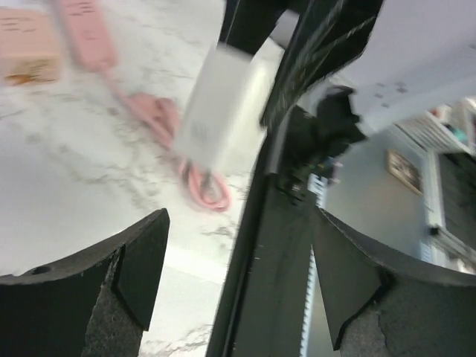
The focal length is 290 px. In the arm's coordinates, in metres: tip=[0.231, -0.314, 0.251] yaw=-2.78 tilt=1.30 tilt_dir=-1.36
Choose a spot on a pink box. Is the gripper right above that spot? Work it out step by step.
Pink box: pixel (26, 44)
Going straight down, the gripper lands at: (142, 262)
Offset right in the picture ≈ -0.155 m
Offset up in the picture ≈ 0.201 m
Picture right, in the arm's axes = (cos(yaw), sin(yaw)) = (cos(-2.78), sin(-2.78)) = (-0.935, -0.354)
Picture up, in the arm's axes = (-sin(yaw), cos(yaw)) = (0.354, -0.935)
Move = offset right · picture right + offset up · picture up = -0.155 · (-0.935, -0.354) + 0.201 · (0.354, -0.935) = (0.216, -0.133) m
Goal = tip + move = (0.231, -0.314) + (0.216, -0.133) = (0.447, -0.447) m
Length of the move = √(0.216² + (-0.133)²) = 0.254 m
Lined up (within 0.02 m)? 0.254 ≥ 0.02, so no
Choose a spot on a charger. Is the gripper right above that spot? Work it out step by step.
Charger: pixel (216, 111)
Going straight down, the gripper lands at: (142, 262)
Offset right in the picture ≈ -0.022 m (measured in the arm's xy plane; from this camera angle, the point appears right of the landing spot)
Offset up in the picture ≈ 0.043 m
Picture right, in the arm's axes = (cos(yaw), sin(yaw)) = (cos(-2.78), sin(-2.78)) = (-0.935, -0.354)
Picture up, in the arm's axes = (-sin(yaw), cos(yaw)) = (0.354, -0.935)
Move = offset right · picture right + offset up · picture up = -0.022 · (-0.935, -0.354) + 0.043 · (0.354, -0.935) = (0.036, -0.032) m
Goal = tip + move = (0.231, -0.314) + (0.036, -0.032) = (0.267, -0.346) m
Length of the move = √(0.036² + (-0.032)²) = 0.048 m
Lined up (within 0.02 m)? 0.048 ≥ 0.02, so no
